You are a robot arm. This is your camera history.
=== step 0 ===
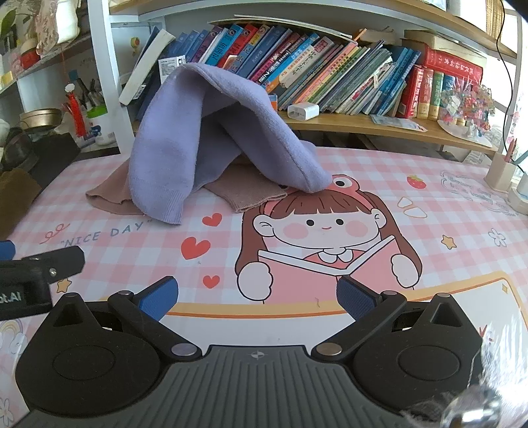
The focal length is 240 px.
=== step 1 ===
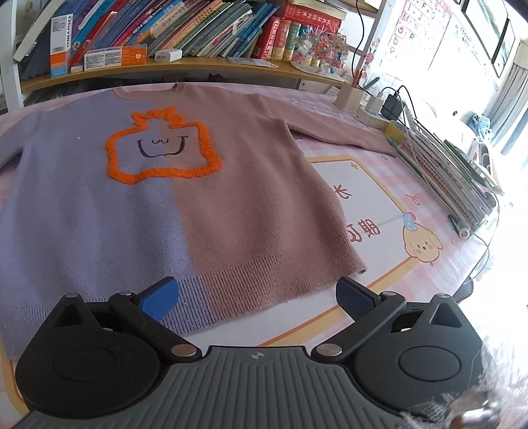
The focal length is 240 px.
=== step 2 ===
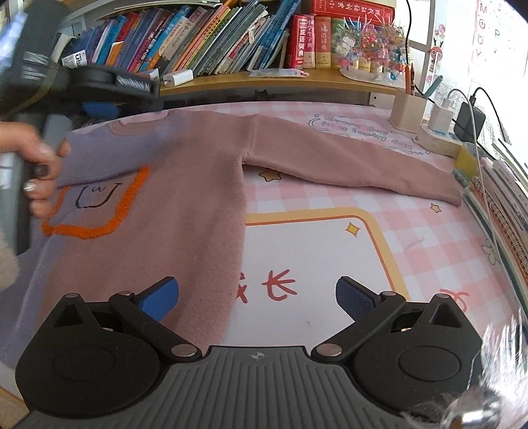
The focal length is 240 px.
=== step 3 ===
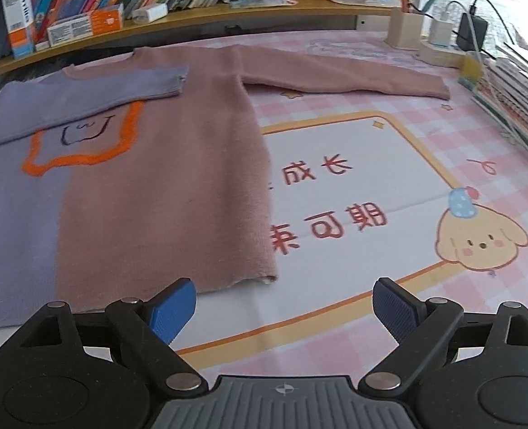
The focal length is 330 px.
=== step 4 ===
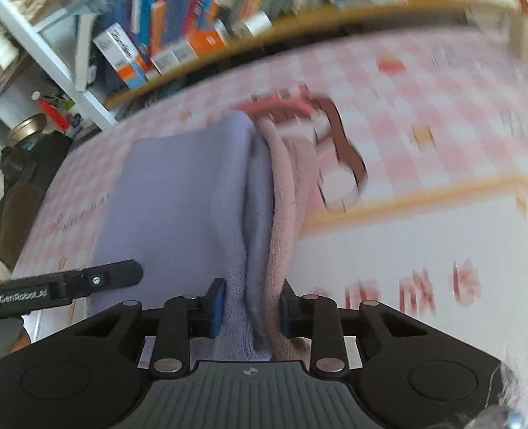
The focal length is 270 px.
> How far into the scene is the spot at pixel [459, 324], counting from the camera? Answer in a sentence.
Relative to the camera, the spot at pixel [459, 324] sits at a depth of 0.134 m.
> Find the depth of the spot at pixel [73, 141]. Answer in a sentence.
The distance from the camera to the spot at pixel [73, 141] is 0.633 m.
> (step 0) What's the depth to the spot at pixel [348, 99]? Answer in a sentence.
From the lens, the spot at pixel [348, 99] is about 0.457 m away.
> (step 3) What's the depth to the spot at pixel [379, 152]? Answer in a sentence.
From where the picture was taken, the spot at pixel [379, 152] is about 0.309 m away.
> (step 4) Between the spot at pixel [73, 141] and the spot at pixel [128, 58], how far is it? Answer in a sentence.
The Euclidean distance from the spot at pixel [128, 58] to the spot at pixel [73, 141] measures 0.353 m.
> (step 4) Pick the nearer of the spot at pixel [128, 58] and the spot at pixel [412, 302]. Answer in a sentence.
Of the spot at pixel [128, 58] and the spot at pixel [412, 302], the shallower in depth is the spot at pixel [412, 302].
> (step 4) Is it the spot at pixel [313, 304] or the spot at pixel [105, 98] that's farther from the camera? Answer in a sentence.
Out of the spot at pixel [313, 304] and the spot at pixel [105, 98], the one further from the camera is the spot at pixel [105, 98].
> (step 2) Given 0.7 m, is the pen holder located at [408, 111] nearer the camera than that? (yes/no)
yes
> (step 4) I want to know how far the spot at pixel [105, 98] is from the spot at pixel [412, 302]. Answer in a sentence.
As the crow flies, the spot at pixel [105, 98] to the spot at pixel [412, 302] is 0.696 m.
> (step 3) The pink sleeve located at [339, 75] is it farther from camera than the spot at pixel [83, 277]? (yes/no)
yes
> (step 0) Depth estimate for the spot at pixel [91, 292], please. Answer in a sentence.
Seen from the camera, the spot at pixel [91, 292] lies at a depth of 0.220 m.
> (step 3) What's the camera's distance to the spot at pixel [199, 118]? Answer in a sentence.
The distance between the lens and the spot at pixel [199, 118] is 0.337 m.
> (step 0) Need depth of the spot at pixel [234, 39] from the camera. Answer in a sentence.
The range from the camera to the spot at pixel [234, 39] is 0.395 m.
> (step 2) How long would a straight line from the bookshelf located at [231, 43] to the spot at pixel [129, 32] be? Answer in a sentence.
The segment joining the bookshelf located at [231, 43] and the spot at pixel [129, 32] has a length of 0.244 m.
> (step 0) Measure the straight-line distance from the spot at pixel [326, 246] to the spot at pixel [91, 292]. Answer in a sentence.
Going straight from the spot at pixel [326, 246] to the spot at pixel [91, 292] covers 0.266 m.
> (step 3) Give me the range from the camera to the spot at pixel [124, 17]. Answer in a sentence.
The range from the camera to the spot at pixel [124, 17] is 0.541 m.
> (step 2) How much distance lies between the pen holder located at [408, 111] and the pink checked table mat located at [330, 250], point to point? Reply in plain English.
Straight-line distance, the pen holder located at [408, 111] to the pink checked table mat located at [330, 250]: 0.331 m.
